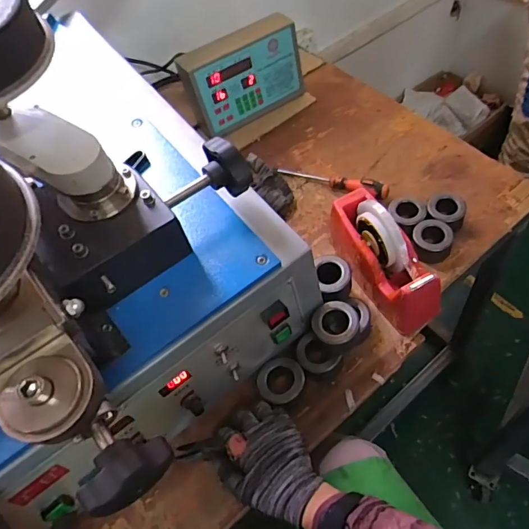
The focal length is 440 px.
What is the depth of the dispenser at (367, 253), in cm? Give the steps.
Endpoints: (337, 198), (430, 321)
Actual size ≈ 21.9 cm
Size in the image = √((430 − 337)² + (321 − 198)²) = 154 px
Depth = focal length × actual size ÷ size in the image = 440 × 21.9 ÷ 154 = 62.6 cm
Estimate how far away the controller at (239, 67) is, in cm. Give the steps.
Endpoints: (190, 102), (299, 53)
Actual size ≈ 23.1 cm
Size in the image = √((299 − 190)² + (102 − 53)²) = 120 px
Depth = focal length × actual size ÷ size in the image = 440 × 23.1 ÷ 120 = 84.7 cm
